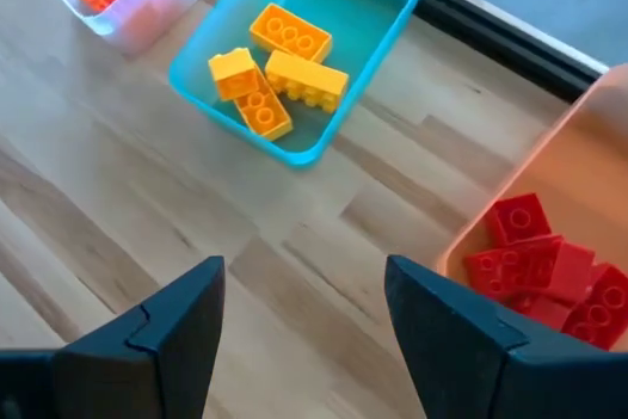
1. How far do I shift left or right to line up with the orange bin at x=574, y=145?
22.3 centimeters to the right
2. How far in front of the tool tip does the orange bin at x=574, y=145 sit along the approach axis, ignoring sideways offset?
20.0 centimeters
